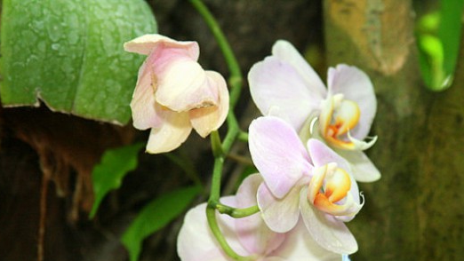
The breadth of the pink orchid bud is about 5 centimeters.
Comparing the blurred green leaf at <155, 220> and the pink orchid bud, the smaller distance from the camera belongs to the pink orchid bud.
